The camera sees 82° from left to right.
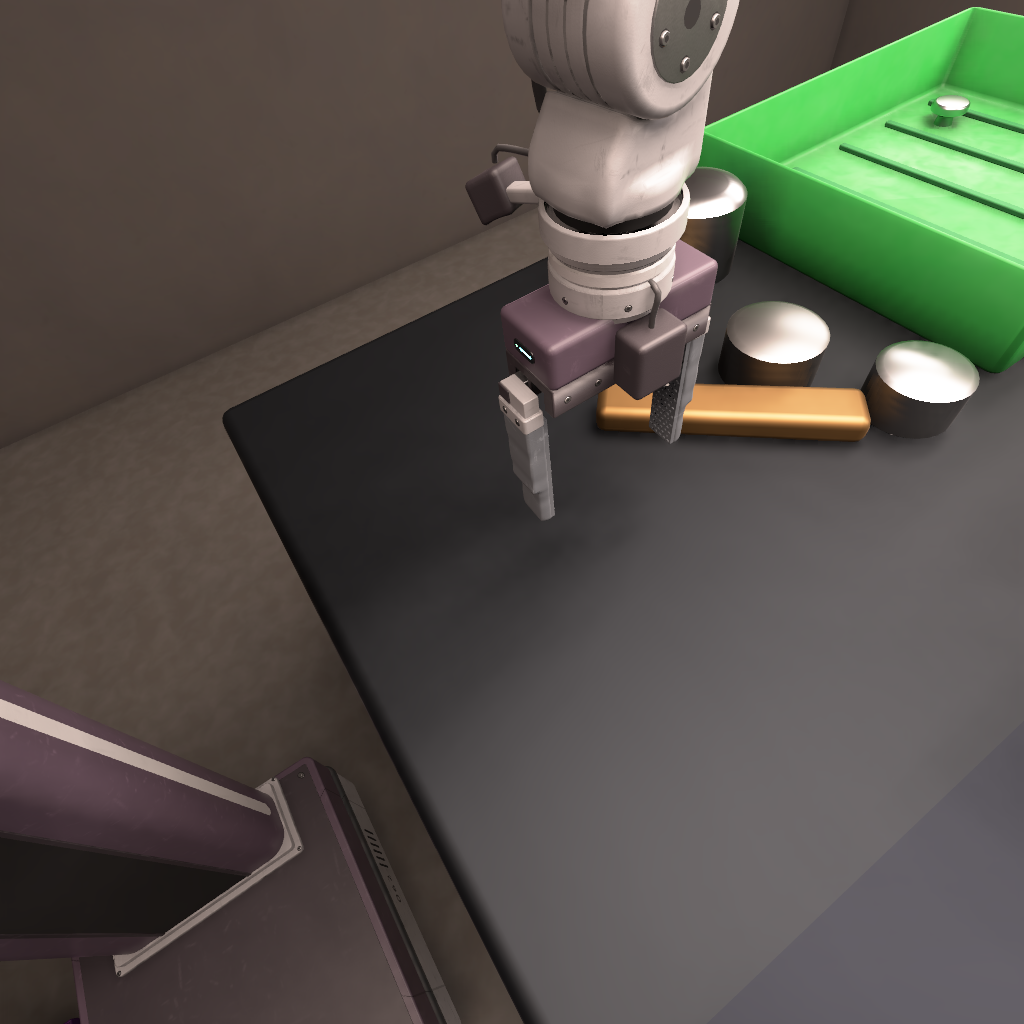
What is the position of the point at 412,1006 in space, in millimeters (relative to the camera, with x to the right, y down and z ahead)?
(-128, 636, 755)

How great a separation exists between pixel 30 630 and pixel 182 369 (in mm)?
937

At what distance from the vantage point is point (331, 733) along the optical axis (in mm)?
1210

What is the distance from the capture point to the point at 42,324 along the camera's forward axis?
167.5cm

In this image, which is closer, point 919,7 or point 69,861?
point 69,861

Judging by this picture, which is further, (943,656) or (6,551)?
(6,551)

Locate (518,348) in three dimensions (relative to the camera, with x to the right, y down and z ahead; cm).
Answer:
(0.3, -8.7, 31.1)

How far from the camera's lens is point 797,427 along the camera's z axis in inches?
20.54

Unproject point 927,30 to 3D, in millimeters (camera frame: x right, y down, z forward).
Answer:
(568, -658, 803)

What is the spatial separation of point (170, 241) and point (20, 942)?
1.727 meters

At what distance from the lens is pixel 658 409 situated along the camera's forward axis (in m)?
0.431

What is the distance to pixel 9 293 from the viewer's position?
158.7cm

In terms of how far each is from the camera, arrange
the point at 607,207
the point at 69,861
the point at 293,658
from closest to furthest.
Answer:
the point at 607,207
the point at 69,861
the point at 293,658

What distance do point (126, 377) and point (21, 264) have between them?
407mm

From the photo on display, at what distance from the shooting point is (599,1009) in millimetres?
325

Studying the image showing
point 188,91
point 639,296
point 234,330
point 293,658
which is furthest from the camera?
point 234,330

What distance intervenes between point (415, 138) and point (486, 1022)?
7.408 ft

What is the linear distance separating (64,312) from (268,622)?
44.84 inches

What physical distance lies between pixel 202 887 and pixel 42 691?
0.861 meters

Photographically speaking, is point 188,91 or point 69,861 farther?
point 188,91

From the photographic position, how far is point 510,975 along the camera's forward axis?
33.9 centimetres

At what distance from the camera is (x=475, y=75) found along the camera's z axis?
1880 millimetres

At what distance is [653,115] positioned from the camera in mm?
217
